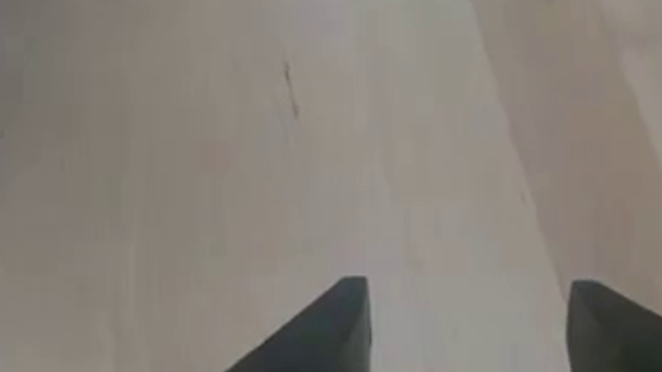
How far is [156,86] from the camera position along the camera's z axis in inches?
10.08

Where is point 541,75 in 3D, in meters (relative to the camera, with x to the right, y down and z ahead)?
(0.077, -0.040, 0.249)

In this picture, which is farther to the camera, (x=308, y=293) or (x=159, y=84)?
(x=159, y=84)

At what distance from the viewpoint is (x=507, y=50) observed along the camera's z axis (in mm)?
255

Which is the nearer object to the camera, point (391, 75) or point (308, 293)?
point (308, 293)

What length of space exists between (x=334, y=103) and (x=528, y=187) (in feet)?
0.243

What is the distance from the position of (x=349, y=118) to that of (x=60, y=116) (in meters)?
0.100

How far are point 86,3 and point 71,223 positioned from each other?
0.091 metres

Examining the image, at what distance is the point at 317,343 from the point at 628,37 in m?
0.219

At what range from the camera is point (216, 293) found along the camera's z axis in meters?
0.220

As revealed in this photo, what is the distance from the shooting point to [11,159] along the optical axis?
0.246 metres

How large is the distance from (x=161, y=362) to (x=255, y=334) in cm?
2.9

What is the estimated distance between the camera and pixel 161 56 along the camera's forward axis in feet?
0.858

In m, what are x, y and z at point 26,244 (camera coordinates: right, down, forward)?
(-0.097, 0.019, 0.231)

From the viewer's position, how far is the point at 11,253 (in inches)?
9.06

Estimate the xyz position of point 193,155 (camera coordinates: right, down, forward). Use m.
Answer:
(-0.046, -0.010, 0.242)

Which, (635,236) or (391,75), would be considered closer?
(635,236)

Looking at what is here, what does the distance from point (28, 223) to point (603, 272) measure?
7.35 inches

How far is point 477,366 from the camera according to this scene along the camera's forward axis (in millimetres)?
204

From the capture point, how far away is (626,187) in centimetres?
22.7

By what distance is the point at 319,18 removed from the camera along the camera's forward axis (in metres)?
0.266
